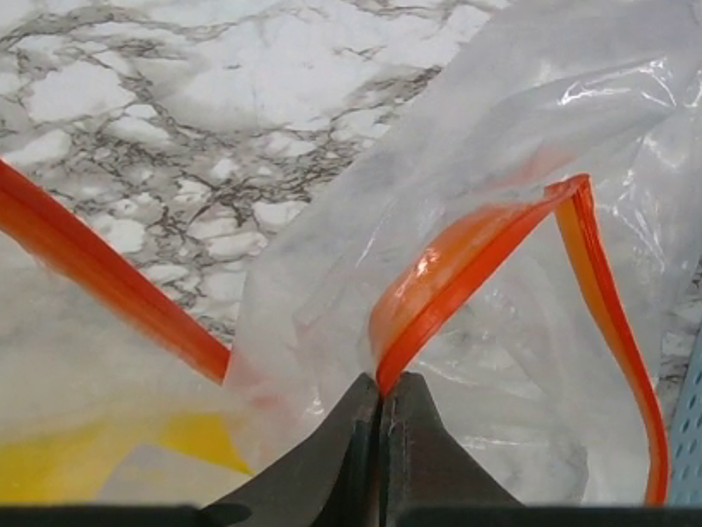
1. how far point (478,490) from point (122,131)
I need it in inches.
The distance of point (478,490) from point (122,131) is about 14.8 inches.
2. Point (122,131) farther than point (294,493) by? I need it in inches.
Along the viewing axis, point (122,131) lies beyond point (294,493) by 13.0 inches.
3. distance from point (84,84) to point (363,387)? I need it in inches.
Measured in 3D, the distance from point (84,84) to point (363,387) is 14.0 inches.
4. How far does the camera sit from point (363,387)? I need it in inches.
From where the picture was taken, point (363,387) is about 5.1 inches away.
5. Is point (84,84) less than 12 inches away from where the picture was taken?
no
